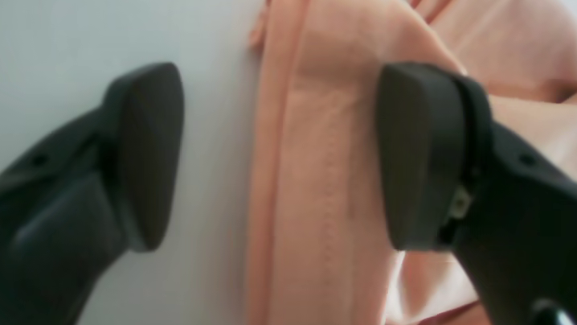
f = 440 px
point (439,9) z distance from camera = 15.0 cm
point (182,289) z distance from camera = 13.8 cm
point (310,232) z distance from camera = 11.0 cm
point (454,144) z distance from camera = 8.1 cm
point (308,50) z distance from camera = 10.3 cm
